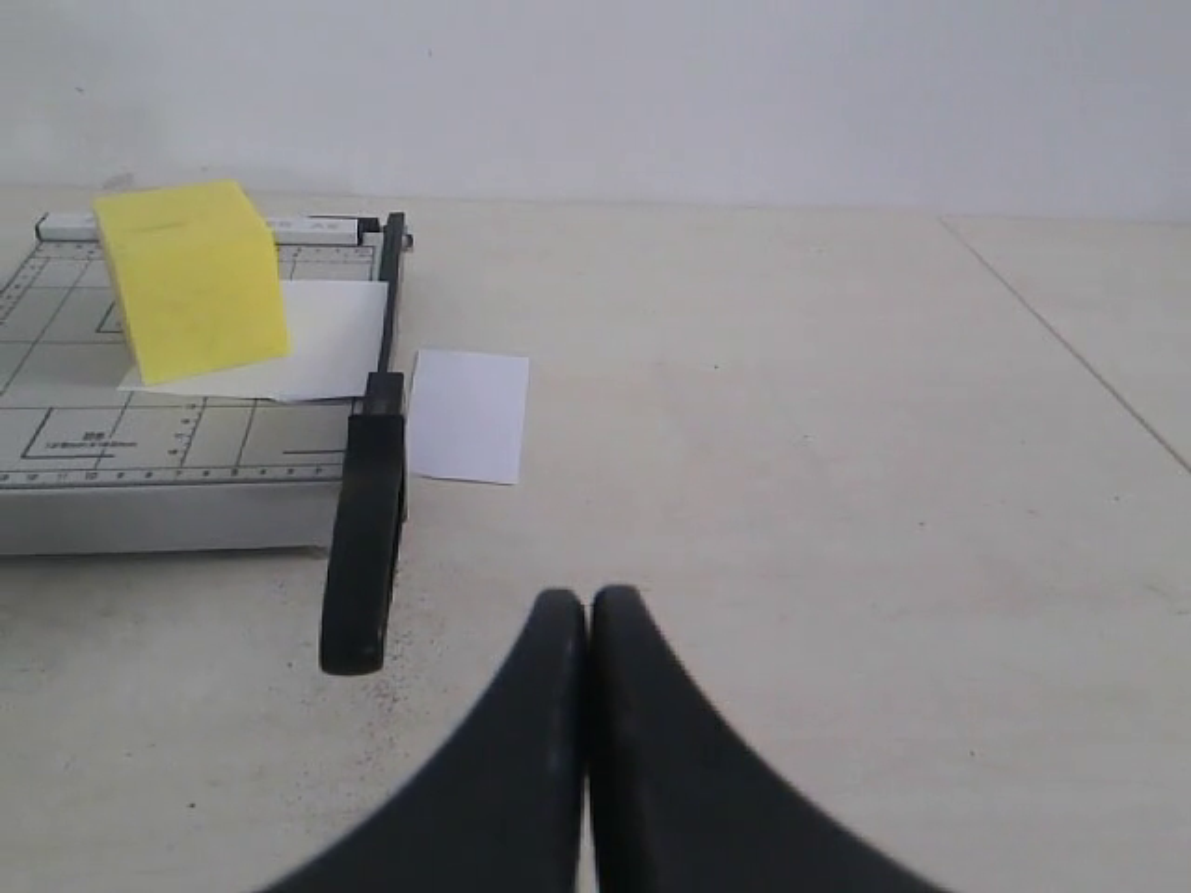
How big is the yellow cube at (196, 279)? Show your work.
Real span ≈ 8.2 cm
Endpoints: (176, 188), (216, 370)
Span in pixels = √((216 - 176)² + (370 - 188)²) = 186 px
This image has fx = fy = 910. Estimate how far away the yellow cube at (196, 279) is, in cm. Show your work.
Distance = focal length · real span / span in pixels = 910 · 8.2 / 186 = 40.1 cm
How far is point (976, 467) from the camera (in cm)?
45.0
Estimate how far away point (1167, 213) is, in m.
0.717
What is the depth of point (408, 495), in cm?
40.4
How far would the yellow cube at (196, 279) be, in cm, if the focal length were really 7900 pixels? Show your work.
Distance = focal length · real span / span in pixels = 7900 · 8.2 / 186 = 348.3 cm
